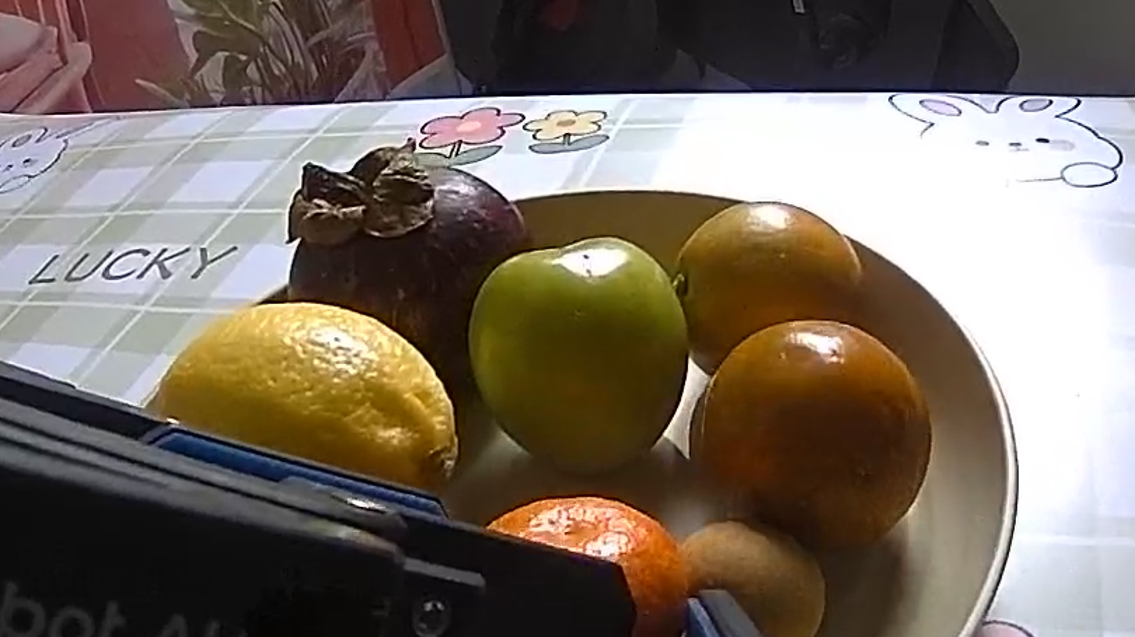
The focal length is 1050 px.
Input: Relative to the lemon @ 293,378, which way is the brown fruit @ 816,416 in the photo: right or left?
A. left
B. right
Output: B. right
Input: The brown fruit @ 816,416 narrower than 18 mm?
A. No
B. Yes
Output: A. No
